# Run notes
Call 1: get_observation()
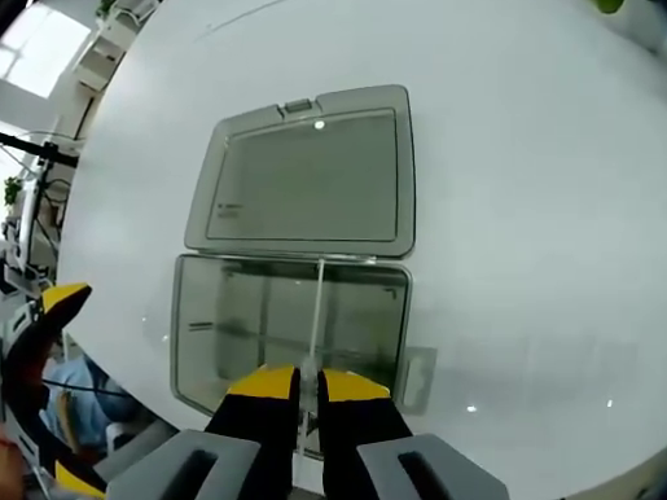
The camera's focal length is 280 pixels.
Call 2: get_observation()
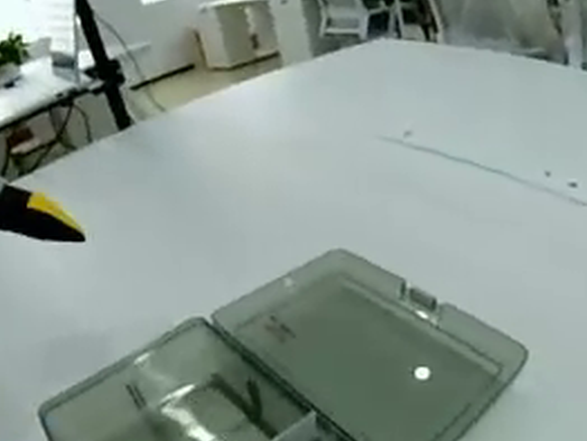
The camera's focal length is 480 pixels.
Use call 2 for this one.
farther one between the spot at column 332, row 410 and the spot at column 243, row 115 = The spot at column 243, row 115
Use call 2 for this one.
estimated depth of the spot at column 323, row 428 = 20.3 centimetres
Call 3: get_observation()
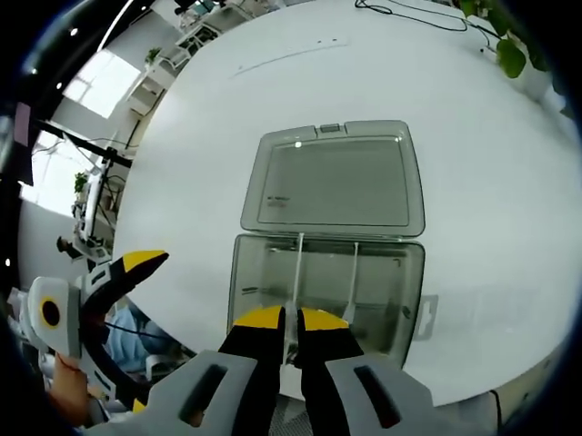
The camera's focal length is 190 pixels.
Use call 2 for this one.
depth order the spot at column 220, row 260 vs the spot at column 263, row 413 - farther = The spot at column 220, row 260
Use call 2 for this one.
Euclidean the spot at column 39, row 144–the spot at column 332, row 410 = 387.0 centimetres
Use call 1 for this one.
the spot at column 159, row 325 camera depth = 23.9 centimetres
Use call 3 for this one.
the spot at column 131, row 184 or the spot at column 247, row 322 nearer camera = The spot at column 247, row 322
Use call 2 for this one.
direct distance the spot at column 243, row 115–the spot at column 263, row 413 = 60.5 centimetres
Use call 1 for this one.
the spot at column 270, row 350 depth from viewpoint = 19.0 centimetres
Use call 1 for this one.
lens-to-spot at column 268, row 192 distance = 18.2 centimetres
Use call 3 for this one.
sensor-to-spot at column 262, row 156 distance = 20.3 centimetres
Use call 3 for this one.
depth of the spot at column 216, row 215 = 25.0 centimetres
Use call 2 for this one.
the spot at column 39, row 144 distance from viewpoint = 342.3 centimetres
